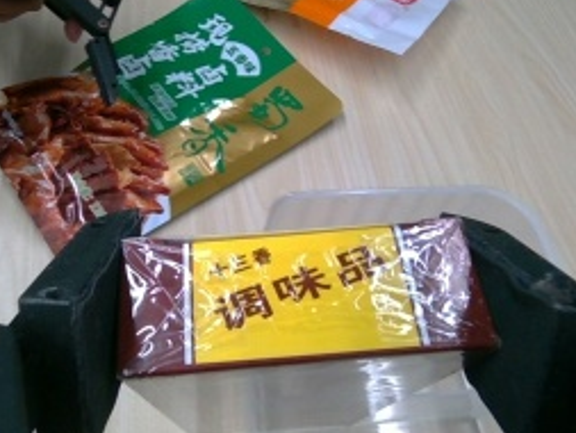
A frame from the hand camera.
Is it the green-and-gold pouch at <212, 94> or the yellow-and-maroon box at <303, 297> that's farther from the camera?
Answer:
It's the green-and-gold pouch.
